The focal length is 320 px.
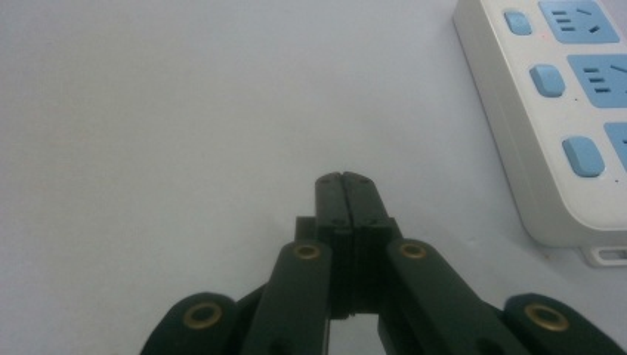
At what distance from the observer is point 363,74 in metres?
0.19

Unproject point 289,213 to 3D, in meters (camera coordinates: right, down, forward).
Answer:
(-0.011, 0.017, 0.152)

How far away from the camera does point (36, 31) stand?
0.20m

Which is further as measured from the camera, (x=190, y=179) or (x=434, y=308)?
(x=190, y=179)

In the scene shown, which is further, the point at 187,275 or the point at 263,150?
the point at 263,150

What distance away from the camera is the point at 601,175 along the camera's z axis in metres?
0.13

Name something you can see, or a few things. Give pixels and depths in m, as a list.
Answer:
- power strip (561,111): 0.146 m

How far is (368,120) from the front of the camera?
0.580 ft

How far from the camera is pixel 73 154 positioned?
0.533 ft

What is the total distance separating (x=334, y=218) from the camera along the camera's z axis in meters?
0.08

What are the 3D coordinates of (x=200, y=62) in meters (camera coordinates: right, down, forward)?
(-0.067, -0.069, 0.191)

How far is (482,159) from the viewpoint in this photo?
0.552 feet

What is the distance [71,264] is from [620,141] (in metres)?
0.25

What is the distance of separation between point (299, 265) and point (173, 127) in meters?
0.13

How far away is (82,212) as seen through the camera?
149mm

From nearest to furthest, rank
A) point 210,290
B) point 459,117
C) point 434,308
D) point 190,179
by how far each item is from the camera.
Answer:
point 434,308
point 210,290
point 190,179
point 459,117

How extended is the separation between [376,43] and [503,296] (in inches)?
6.17

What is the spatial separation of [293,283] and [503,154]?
0.482ft
